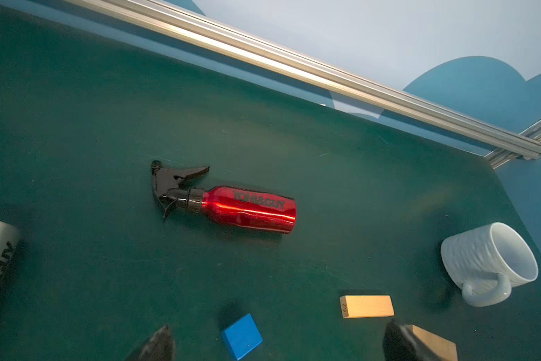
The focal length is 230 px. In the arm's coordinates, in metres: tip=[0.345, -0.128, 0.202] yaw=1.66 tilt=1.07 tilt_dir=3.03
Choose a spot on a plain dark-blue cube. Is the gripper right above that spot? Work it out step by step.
Plain dark-blue cube: pixel (242, 337)
Spot straight below the gripper: (213, 348)
Offset right in the image ≈ 0.024 m
Offset up in the image ≈ 0.008 m
Image right, in the arm's axes = (cos(yaw), sin(yaw)) = (cos(1.66), sin(1.66)) = (-0.089, 0.996)
Image up, in the arm's axes = (-sin(yaw), cos(yaw)) = (-0.996, -0.089)
Move = offset right · image right + offset up · image up = 0.024 · (-0.089, 0.996) + 0.008 · (-0.996, -0.089) = (-0.010, 0.023) m
New position = tip + move = (0.345, -0.128) + (-0.010, 0.023) = (0.335, -0.105) m
Length of the move = √((-0.010)² + 0.023²) = 0.025 m
Lined up (within 0.02 m)? 0.025 ≥ 0.02, so no
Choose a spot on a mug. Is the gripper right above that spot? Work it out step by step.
Mug: pixel (489, 260)
Spot straight below the gripper: (213, 348)
Offset right in the image ≈ 0.380 m
Offset up in the image ≈ 0.105 m
Image right, in the arm's axes = (cos(yaw), sin(yaw)) = (cos(1.66), sin(1.66)) = (-0.089, 0.996)
Image up, in the arm's axes = (-sin(yaw), cos(yaw)) = (-0.996, -0.089)
Move = offset right · image right + offset up · image up = 0.380 · (-0.089, 0.996) + 0.105 · (-0.996, -0.089) = (-0.138, 0.369) m
New position = tip + move = (0.345, -0.128) + (-0.138, 0.369) = (0.207, 0.241) m
Length of the move = √((-0.138)² + 0.369²) = 0.394 m
Lined up (within 0.02 m)? 0.394 ≥ 0.02, so no
